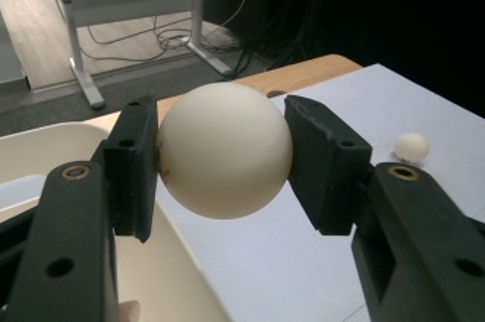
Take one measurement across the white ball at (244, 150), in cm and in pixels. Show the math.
Actual size ≈ 4.4 cm
Edge pixels: (158, 150), (292, 150)
Size in pixels = 292 - 158 = 134 px
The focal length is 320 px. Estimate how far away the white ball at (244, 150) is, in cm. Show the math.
Distance = focal length · actual size / size in pixels = 320 · 4.4 / 134 = 10.5 cm
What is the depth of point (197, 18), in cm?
203.6
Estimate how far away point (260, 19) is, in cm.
192.6
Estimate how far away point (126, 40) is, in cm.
227.6
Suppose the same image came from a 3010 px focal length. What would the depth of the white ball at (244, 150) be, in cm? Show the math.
Distance = focal length · actual size / size in pixels = 3010 · 4.4 / 134 = 98.8 cm
